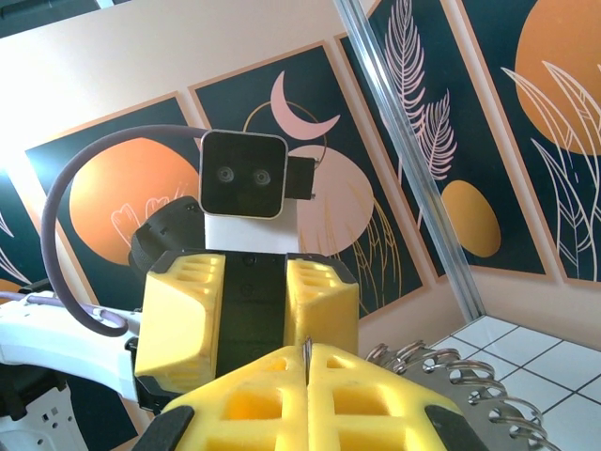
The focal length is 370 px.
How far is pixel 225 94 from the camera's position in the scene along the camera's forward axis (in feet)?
2.60

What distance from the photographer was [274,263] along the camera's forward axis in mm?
186

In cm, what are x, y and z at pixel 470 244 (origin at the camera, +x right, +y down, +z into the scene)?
(38.4, 3.5, 83.0)

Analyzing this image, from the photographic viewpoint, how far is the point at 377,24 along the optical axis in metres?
0.80

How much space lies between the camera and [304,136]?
2.721ft

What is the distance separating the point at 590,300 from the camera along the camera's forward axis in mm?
596

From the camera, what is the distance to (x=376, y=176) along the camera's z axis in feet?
2.84

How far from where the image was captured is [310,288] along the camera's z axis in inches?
5.04

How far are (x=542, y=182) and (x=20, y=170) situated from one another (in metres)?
0.93

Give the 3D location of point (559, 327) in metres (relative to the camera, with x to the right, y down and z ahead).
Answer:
(0.482, 0.182, 0.683)

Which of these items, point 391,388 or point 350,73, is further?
point 350,73

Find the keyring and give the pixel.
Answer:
[453, 374]

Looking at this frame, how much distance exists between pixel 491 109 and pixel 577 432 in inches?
19.17

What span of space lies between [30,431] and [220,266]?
400 mm

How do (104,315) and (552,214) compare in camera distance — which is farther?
(552,214)

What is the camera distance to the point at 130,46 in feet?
2.45

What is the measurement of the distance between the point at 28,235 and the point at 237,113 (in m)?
0.48

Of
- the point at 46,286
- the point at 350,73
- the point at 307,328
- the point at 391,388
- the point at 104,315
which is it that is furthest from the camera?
the point at 350,73
